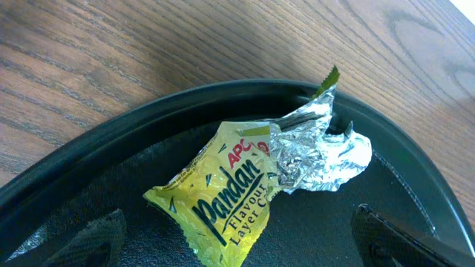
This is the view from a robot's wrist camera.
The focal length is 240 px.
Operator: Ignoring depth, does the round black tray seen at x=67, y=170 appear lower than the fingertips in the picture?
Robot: no
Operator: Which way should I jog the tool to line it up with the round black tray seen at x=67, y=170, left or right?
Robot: left
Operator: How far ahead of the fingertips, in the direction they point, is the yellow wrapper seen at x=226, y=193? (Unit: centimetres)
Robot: 0.9 centimetres
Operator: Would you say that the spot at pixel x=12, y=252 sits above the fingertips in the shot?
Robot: no
